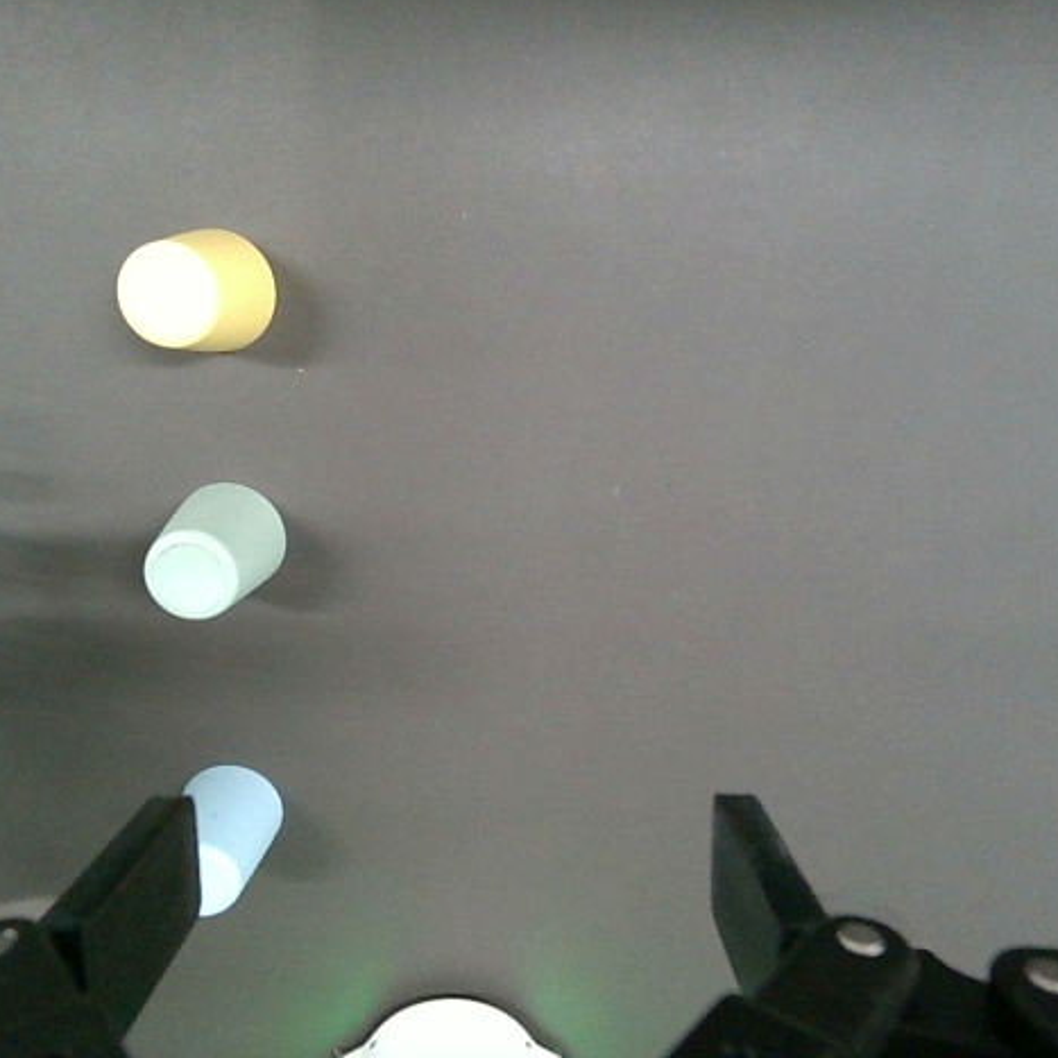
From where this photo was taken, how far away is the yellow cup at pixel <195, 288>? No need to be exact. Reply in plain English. Measured from the camera, the yellow cup at pixel <195, 288> is 47 cm away.
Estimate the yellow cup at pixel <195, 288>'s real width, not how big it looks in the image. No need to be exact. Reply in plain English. In reality, the yellow cup at pixel <195, 288> is 7 cm wide.
